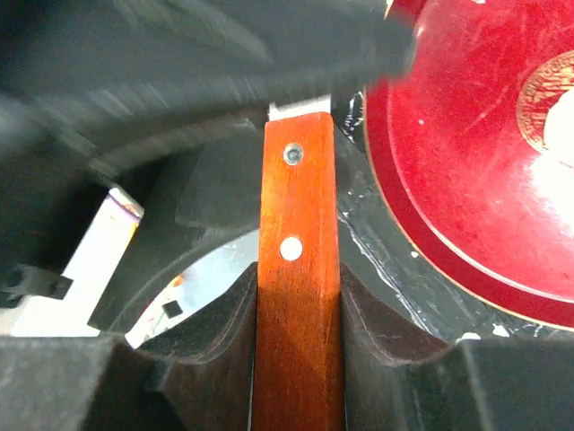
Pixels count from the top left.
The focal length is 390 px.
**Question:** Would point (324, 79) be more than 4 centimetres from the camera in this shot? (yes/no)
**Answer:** Yes

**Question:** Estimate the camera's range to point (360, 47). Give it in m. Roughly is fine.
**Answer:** The depth is 0.09 metres.

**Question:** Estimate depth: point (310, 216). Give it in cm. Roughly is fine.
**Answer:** That's 11 centimetres.

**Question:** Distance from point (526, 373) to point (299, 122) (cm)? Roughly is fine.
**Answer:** Estimated: 10 centimetres.

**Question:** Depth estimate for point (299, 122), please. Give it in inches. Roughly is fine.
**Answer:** The depth is 5 inches.

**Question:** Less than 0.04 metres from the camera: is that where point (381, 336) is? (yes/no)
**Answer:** No

